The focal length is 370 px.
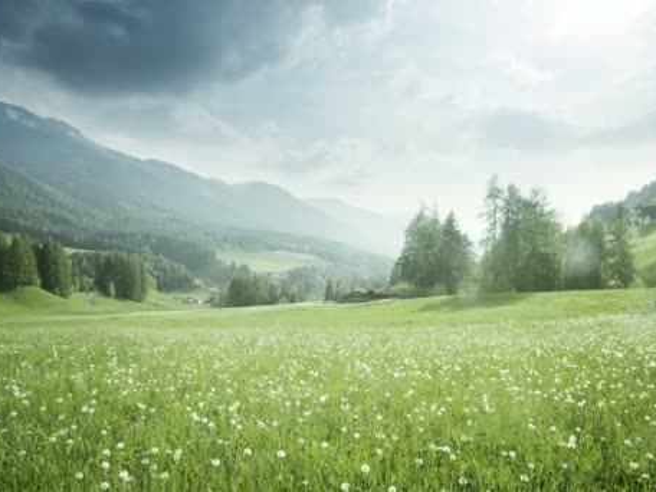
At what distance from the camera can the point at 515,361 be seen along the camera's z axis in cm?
992

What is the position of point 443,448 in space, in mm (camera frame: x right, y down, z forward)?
(1362, 2361, 4304)

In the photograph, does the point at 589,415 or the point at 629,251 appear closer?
the point at 589,415

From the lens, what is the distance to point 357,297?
73.9 m

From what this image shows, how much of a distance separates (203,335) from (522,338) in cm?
1686

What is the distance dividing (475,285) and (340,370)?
7064 cm

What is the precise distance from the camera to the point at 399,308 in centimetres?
4709

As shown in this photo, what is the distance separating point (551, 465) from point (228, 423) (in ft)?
14.4

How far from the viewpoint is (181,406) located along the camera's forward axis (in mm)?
6495

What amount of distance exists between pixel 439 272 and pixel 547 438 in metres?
72.6

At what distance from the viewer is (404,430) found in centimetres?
518

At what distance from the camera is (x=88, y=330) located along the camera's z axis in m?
28.3

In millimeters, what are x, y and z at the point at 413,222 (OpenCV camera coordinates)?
(18075, -4917, 77418)

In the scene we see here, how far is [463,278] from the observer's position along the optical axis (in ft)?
248

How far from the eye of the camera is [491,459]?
4276 mm

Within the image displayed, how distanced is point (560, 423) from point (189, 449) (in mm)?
5129

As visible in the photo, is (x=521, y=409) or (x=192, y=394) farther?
(x=192, y=394)

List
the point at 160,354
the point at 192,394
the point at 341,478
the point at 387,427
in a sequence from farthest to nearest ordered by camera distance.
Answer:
the point at 160,354 > the point at 192,394 > the point at 387,427 > the point at 341,478

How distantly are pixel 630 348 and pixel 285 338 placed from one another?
46.7ft

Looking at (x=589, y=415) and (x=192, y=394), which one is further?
(x=192, y=394)

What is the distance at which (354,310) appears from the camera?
51830 mm

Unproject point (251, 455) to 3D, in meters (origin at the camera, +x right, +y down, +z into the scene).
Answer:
(-0.92, 2.53, 4.59)

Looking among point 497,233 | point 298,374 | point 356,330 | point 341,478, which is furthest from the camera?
point 497,233
